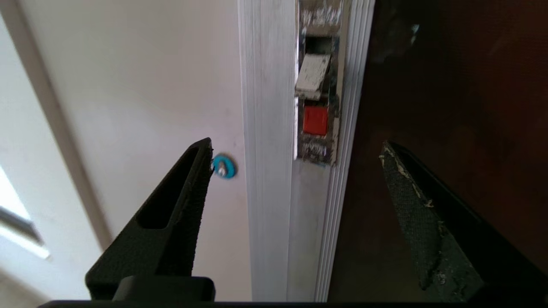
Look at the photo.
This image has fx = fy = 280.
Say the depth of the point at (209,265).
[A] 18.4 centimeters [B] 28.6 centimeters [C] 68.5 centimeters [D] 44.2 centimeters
C
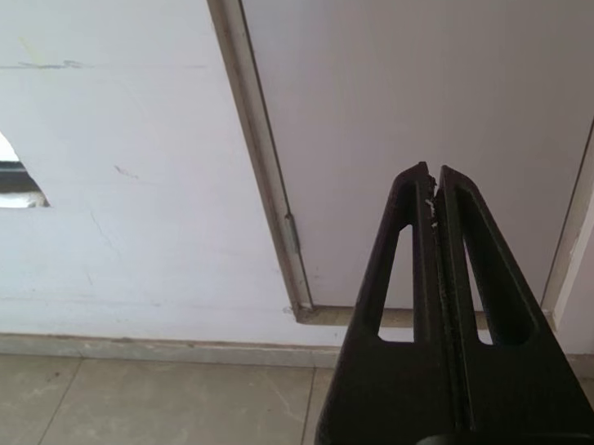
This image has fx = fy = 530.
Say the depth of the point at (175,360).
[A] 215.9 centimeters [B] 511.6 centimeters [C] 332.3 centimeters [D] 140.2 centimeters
D
